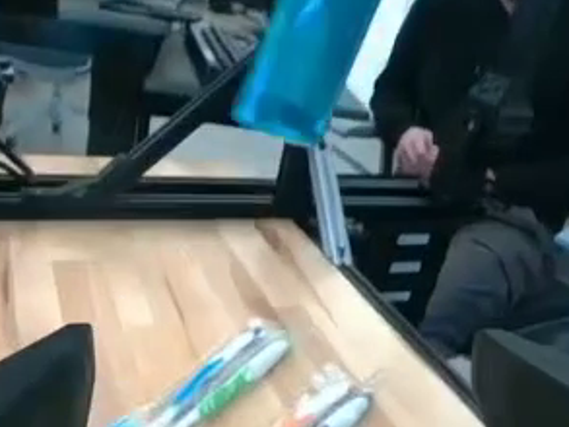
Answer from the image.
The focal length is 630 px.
Prompt: Need depth of pixel (68, 233) from the camera. Answer in a sentence.
Response: In camera coordinates, pixel (68, 233) has a depth of 57.4 cm.

Prompt: Does pixel (68, 204) sit beyond the 100 cm mark from the camera?
Response: Nope.

Prompt: Estimate depth: pixel (401, 66). Answer in a sentence.
Response: Pixel (401, 66) appears at a camera distance of 138.6 cm.

Prompt: How far back from the lens is pixel (268, 367)? Answer in a sentence.
Response: The depth of pixel (268, 367) is 44.2 cm.

